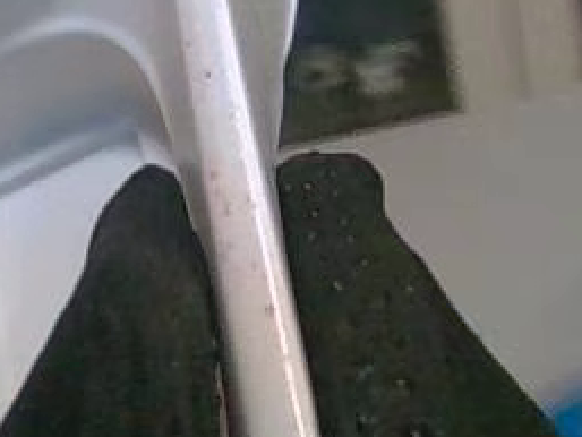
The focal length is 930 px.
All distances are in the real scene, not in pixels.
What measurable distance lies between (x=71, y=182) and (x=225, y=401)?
2.92 inches

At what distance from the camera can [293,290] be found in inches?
2.90

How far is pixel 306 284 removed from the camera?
0.072 metres

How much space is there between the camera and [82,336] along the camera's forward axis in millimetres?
67

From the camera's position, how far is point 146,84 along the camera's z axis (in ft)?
0.403

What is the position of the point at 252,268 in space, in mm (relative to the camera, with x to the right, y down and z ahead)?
(-3, 4, 74)

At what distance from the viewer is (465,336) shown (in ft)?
0.227

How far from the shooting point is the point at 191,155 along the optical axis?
81 millimetres

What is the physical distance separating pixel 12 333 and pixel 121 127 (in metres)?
0.037

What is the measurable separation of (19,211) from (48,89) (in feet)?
0.080

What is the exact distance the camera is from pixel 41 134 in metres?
0.134

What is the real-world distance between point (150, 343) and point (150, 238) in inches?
0.45

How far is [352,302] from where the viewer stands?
0.069 meters

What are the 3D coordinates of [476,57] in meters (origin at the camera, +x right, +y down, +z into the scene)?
(0.186, -0.164, 0.953)

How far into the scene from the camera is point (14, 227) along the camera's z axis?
0.464ft

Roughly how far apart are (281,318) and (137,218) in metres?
0.016

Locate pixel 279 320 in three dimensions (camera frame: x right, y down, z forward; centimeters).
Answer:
(-0.1, 0.8, 7.1)

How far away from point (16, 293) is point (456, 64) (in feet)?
2.839
